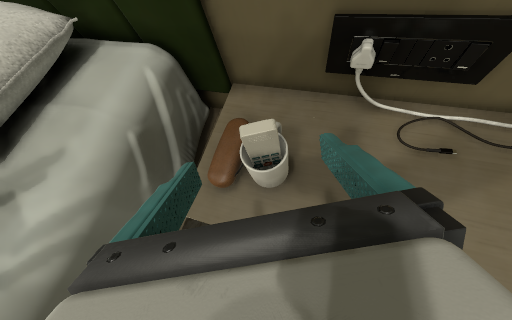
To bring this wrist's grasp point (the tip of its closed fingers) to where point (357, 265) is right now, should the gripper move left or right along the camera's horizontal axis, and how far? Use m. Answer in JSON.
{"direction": "right", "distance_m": 0.022}

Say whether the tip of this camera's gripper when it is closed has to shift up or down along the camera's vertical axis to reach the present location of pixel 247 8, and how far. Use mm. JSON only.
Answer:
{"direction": "up", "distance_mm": 262}

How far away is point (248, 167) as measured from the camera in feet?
1.097

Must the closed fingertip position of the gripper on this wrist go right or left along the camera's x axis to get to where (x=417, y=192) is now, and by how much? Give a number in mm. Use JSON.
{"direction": "right", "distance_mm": 61}

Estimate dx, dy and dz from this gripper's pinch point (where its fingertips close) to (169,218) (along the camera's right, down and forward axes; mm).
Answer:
(-55, 36, -56)

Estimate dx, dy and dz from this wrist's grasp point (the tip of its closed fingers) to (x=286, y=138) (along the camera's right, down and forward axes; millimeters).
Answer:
(64, -47, 267)

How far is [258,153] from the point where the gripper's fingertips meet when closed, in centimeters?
14.7

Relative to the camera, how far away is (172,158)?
0.499m

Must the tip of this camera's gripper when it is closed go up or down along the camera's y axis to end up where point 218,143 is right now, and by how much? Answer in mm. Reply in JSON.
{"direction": "up", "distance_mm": 35}

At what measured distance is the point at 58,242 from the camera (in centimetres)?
30.4

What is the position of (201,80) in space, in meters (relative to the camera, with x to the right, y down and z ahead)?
(-0.138, -0.202, 0.529)

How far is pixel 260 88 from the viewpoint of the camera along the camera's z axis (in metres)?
0.523

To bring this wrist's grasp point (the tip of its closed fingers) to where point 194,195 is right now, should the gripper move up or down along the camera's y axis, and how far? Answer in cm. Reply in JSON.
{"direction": "down", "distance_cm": 2.9}

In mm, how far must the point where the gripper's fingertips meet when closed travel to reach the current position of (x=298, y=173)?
246

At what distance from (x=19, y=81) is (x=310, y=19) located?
0.517 m

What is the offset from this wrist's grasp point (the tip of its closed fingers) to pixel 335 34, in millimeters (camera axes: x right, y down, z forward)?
(131, -210, 162)

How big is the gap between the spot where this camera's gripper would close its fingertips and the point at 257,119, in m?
0.315

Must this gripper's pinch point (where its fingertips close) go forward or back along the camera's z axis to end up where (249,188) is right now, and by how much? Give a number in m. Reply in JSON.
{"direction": "forward", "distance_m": 0.235}

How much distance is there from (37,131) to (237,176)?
0.382 meters

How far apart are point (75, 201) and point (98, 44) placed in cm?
36.5
